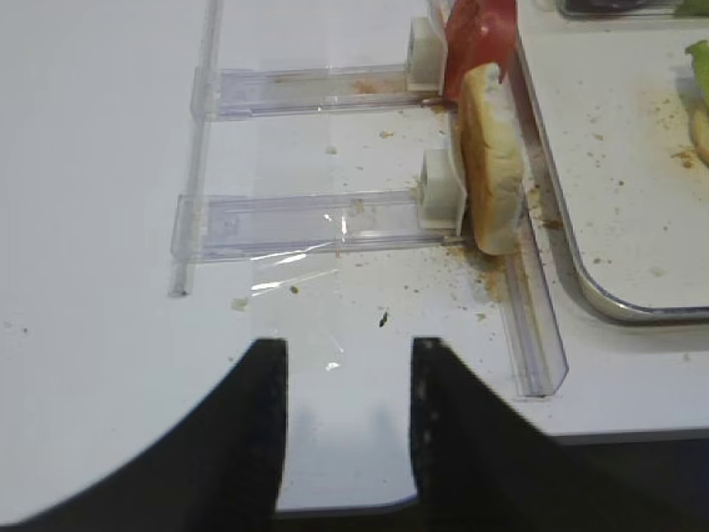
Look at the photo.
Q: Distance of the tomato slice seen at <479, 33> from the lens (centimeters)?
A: 35.2
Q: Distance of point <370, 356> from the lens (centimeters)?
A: 33.1
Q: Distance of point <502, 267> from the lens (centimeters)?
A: 35.6
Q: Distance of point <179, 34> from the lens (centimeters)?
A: 47.0
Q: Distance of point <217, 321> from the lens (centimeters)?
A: 34.5
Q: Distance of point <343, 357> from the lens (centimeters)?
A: 33.2
